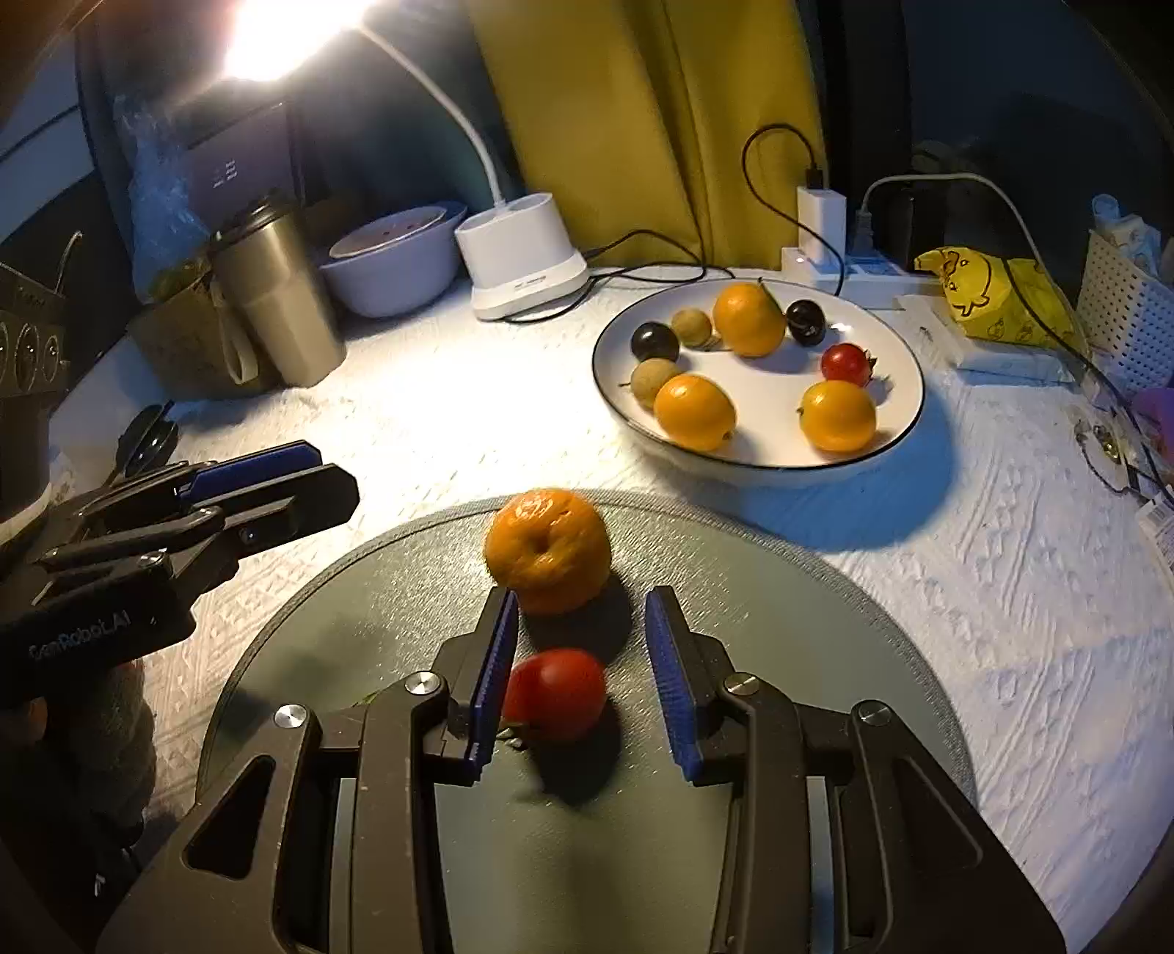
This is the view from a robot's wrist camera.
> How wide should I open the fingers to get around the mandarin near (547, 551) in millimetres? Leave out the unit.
42
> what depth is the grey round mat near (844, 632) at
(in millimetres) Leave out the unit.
135
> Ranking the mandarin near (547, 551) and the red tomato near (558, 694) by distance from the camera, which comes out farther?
mandarin
